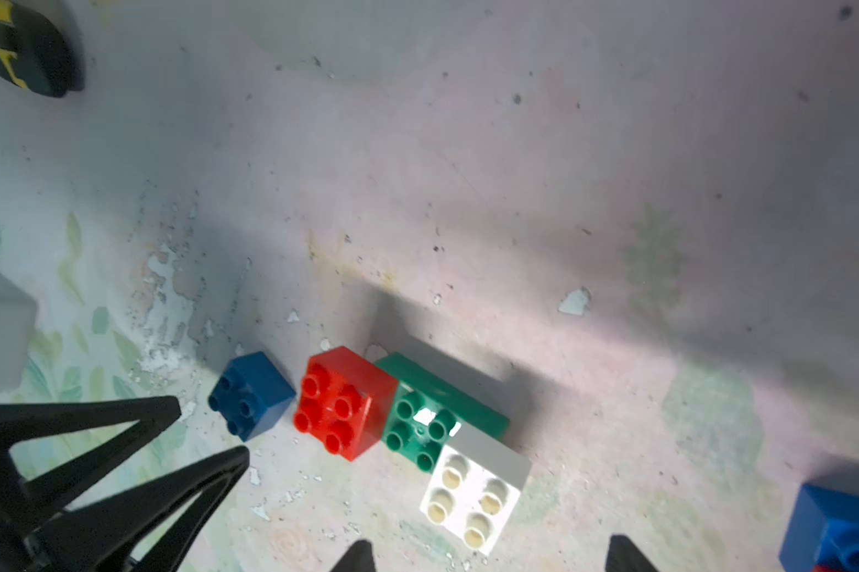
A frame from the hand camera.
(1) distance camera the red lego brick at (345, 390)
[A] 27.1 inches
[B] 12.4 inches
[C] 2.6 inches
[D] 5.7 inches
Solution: D
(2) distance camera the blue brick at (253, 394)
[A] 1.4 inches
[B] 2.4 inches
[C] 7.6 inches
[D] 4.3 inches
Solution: C
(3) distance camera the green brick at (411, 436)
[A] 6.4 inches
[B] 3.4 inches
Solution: A
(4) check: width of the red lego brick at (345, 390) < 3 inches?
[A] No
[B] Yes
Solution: B
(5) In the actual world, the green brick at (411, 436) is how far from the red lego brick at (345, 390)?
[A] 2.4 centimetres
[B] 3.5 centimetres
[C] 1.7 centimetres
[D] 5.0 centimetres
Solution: B
